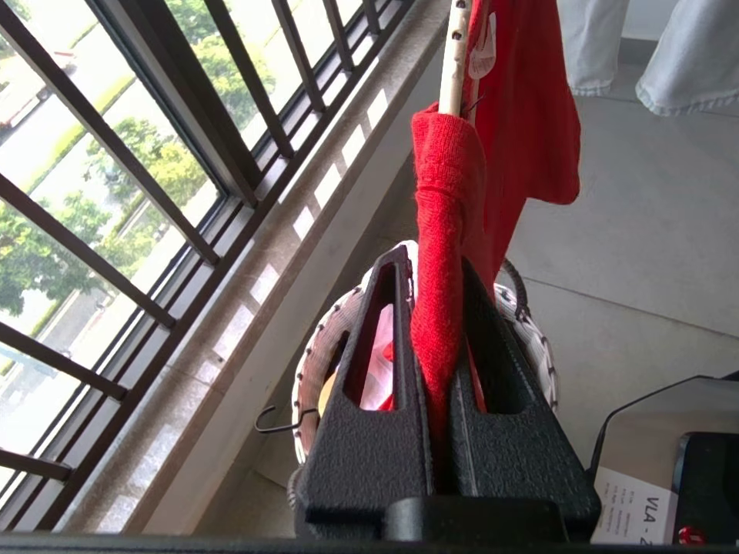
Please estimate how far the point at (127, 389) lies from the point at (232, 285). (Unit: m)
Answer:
0.241 m.
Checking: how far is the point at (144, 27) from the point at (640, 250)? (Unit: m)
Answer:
1.072 m.
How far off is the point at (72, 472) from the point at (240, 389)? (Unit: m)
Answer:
0.275 m.
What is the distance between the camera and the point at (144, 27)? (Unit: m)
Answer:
0.685 m.
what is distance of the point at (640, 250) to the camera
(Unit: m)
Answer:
1.136 m.
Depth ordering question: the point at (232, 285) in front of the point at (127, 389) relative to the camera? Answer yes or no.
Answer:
No.
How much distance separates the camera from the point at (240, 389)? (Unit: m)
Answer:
0.889 m.
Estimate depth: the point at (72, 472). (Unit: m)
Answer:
0.717 m.
